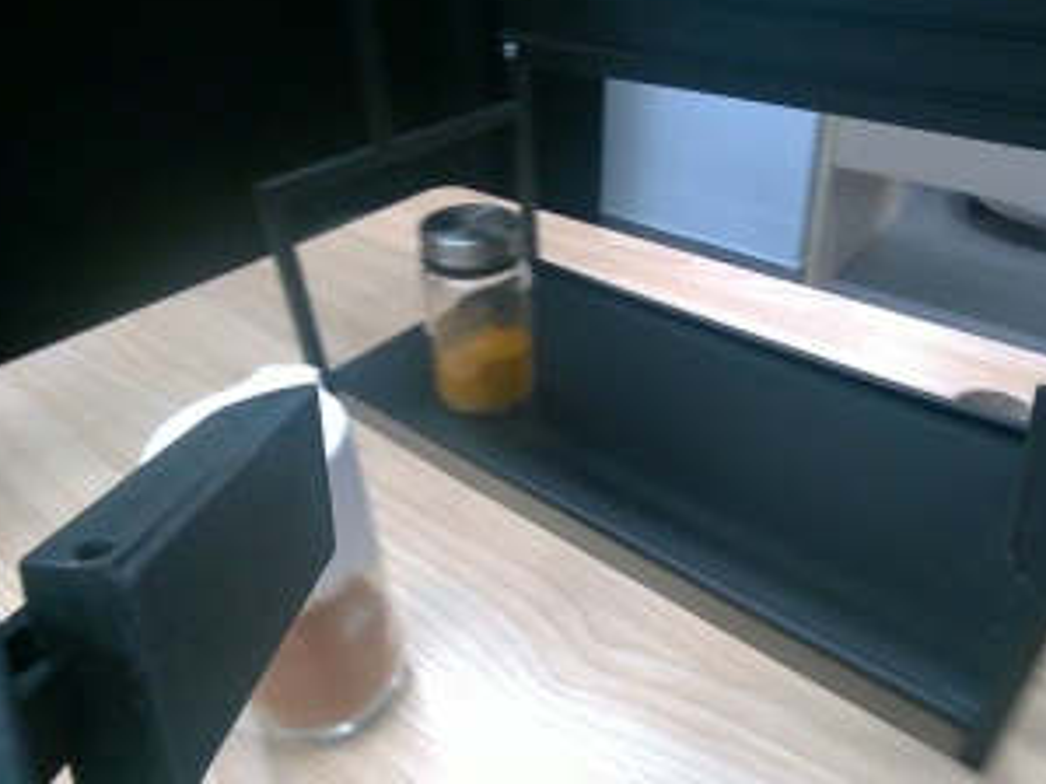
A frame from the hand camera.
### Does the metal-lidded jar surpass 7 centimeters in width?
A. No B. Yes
A.

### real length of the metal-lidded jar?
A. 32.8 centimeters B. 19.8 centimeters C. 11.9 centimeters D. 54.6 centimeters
C.

